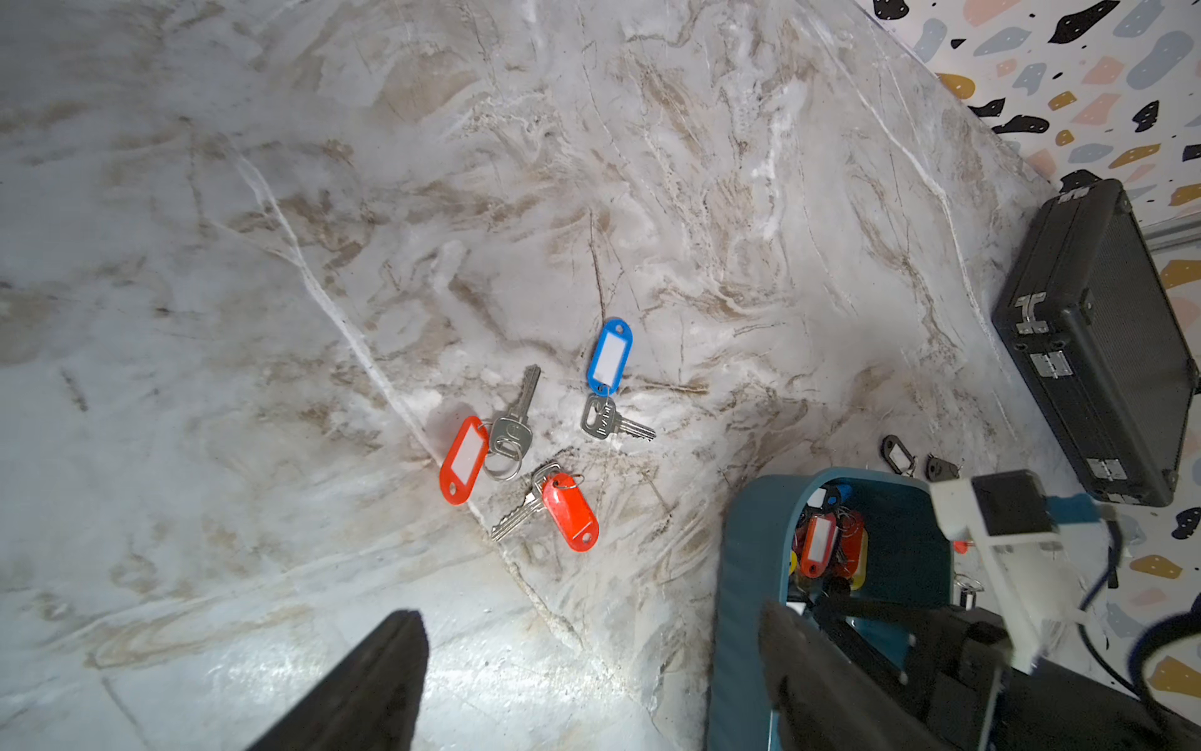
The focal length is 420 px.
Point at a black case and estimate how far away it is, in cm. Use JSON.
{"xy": [1086, 324], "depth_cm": 40.5}
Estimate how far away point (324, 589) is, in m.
0.199
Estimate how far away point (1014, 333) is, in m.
0.442
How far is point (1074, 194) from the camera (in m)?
0.478
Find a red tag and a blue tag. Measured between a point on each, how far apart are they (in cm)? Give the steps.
Red tag: pixel (469, 449), depth ≈ 21.5 cm
Blue tag: pixel (615, 342), depth ≈ 26.4 cm
Offset in the image plane ≈ 9.5 cm
Depth offset = 26.4 − 21.5 = 4.9 cm
Distance = √(offset in the image plane² + depth offset²) = √(9.5² + 4.9²) = 10.7 cm
